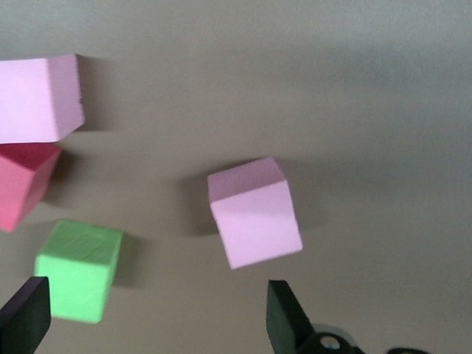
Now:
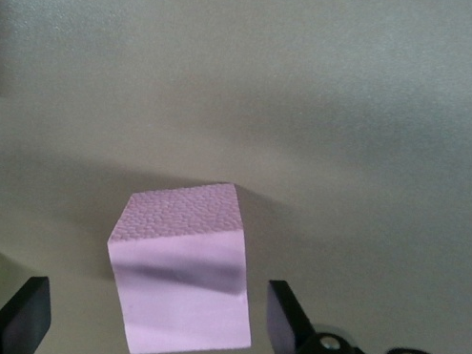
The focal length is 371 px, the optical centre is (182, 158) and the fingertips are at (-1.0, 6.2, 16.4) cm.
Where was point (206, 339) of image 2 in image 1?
[275, 250]
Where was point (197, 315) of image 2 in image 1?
[267, 236]
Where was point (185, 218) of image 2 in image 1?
[247, 181]
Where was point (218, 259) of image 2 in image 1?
[273, 201]
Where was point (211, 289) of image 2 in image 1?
[272, 220]
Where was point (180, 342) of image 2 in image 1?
[261, 254]
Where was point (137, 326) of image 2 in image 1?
[234, 250]
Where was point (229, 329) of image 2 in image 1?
[288, 241]
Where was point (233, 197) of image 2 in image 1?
[273, 164]
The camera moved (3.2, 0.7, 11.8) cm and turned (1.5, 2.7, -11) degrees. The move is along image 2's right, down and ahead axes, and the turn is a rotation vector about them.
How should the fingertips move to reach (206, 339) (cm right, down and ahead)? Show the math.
In image 1: (275, 250)
Lens distortion: small
With the camera's turn undone = (275, 250) rotated by (-1.5, -2.7, 11) degrees = (237, 274)
Parallax in y = 274 − 339 = -65 px
Pixels from centre = 274 − 158 = 116 px
Depth = (focal length × move down − pixels from centre × move ahead) ÷ parallax = (371 × 0.7 − 116 × 11.8) ÷ (-65) = (259.7 − 1368.8) ÷ (-65) = -1109.1 ÷ (-65) = 17.1 cm
Right of the camera = (x − centre x) × depth ÷ focal length = (206 − 182) × 17.1 ÷ 371 = 1.1 cm
Down from the camera = (y − centre y) × depth ÷ focal length = (339 − 158) × 17.1 ÷ 371 = 8.3 cm
Offset = (right, down, depth) − fingertips = (1.1, 8.3, 17.1) − (-1.0, 6.2, 16.4) = (2.1, 2.1, 0.7) cm
Between the fingers? no
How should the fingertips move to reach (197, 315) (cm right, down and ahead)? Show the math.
In image 1: (267, 236)
Lens distortion: small
With the camera's turn undone = (267, 236) rotated by (-1.5, -2.7, 11) degrees = (232, 259)
Parallax in y = 259 − 315 = -56 px
Pixels from centre = 259 − 158 = 101 px
Depth = (focal length × move down − pixels from centre × move ahead) ÷ parallax = (371 × 0.7 − 101 × 11.8) ÷ (-56) = (259.7 − 1191.8) ÷ (-56) = -932.1 ÷ (-56) = 16.6 cm
Right of the camera = (x − centre x) × depth ÷ focal length = (197 − 182) × 16.6 ÷ 371 = 0.7 cm
Down from the camera = (y − centre y) × depth ÷ focal length = (315 − 158) × 16.6 ÷ 371 = 7.0 cm
Offset = (right, down, depth) − fingertips = (0.7, 7.0, 16.6) − (-1.0, 6.2, 16.4) = (1.7, 0.8, 0.2) cm
Between the fingers? yes
